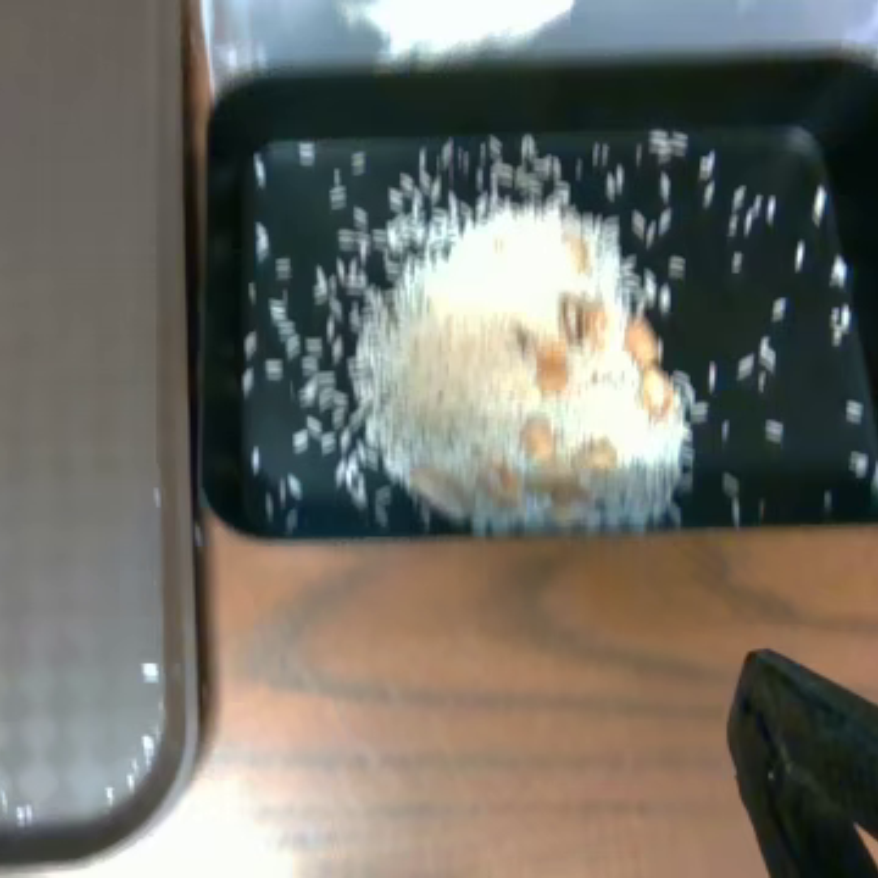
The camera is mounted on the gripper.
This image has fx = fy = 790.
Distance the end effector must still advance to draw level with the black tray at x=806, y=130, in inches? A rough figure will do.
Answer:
11 inches
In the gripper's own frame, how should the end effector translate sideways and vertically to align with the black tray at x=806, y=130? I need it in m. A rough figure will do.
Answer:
0.20 meters right, 0.05 meters up
